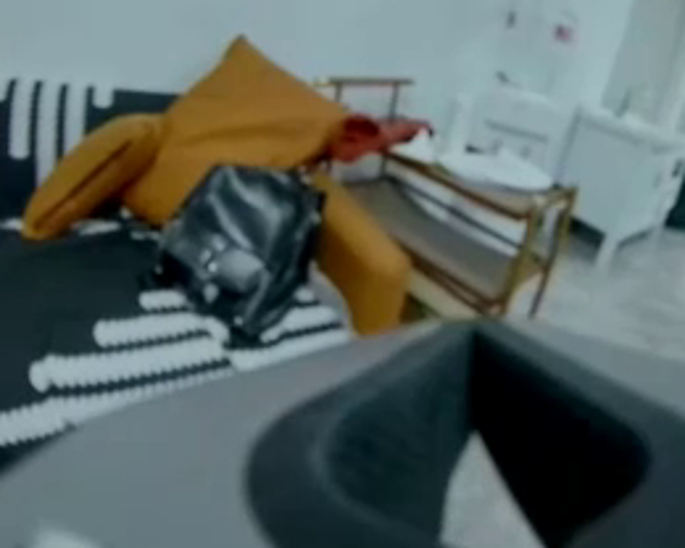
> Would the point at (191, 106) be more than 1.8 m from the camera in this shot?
No.
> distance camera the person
No person visible.
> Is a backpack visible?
Yes.
